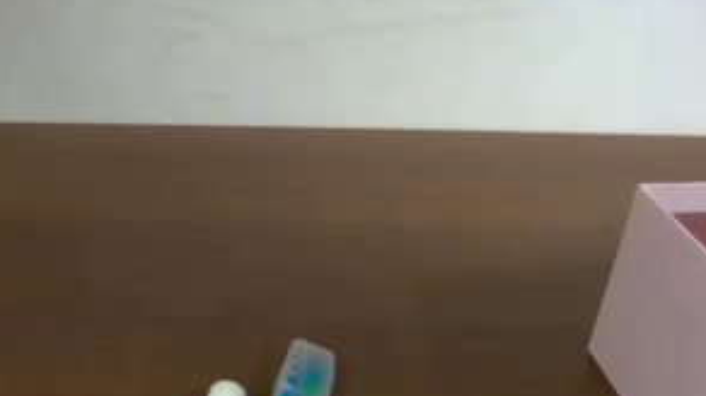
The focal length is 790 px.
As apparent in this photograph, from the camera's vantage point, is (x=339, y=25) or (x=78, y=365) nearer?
(x=78, y=365)

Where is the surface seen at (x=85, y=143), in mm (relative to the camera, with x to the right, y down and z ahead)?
(-202, -41, 575)

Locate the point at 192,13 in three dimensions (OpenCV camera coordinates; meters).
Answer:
(-0.120, -0.136, 0.575)

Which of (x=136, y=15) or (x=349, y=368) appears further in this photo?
(x=136, y=15)

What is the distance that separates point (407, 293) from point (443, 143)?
0.211m

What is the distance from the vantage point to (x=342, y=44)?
1.970 feet

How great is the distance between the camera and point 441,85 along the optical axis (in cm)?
62.4

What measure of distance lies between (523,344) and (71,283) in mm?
240

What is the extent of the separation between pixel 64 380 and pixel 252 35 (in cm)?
32.4

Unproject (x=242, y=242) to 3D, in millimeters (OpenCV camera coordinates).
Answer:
(-67, 27, 468)

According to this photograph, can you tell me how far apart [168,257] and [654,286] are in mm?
254

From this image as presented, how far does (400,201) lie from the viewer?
52.9 cm

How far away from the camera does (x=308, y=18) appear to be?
58.7cm

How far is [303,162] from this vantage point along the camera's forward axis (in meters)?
0.572

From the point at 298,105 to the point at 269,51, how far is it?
0.049 meters

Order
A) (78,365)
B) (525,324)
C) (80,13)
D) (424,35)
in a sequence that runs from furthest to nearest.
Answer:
(424,35), (80,13), (525,324), (78,365)

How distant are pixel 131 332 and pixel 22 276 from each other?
8.4 cm

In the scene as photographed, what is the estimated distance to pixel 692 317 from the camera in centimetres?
31.8

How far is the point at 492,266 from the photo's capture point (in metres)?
0.466

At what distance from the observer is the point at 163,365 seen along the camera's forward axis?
36.2 cm

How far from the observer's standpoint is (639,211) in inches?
14.13

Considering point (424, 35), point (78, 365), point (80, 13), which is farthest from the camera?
point (424, 35)

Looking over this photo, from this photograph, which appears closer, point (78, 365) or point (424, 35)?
point (78, 365)
